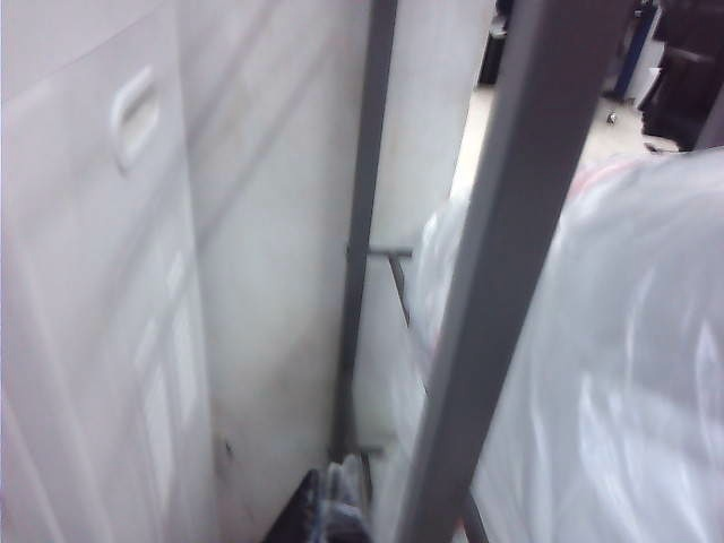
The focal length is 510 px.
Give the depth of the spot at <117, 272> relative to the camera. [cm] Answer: 28.8 centimeters.
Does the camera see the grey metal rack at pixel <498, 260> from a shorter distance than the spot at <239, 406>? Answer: Yes.
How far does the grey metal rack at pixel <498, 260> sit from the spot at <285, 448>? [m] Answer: 0.645 meters.
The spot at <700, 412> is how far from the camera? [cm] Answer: 13.6 centimeters.
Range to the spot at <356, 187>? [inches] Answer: 18.8 inches.
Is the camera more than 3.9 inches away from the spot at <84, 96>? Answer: Yes.
